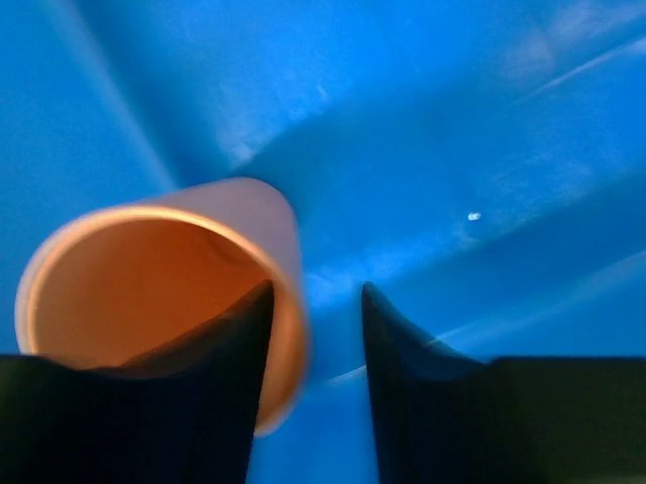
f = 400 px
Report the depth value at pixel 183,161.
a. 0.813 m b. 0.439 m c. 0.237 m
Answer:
c.
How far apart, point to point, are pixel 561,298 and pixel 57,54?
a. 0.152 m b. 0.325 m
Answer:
b.
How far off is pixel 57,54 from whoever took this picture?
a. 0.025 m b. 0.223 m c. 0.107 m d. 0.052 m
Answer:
b.
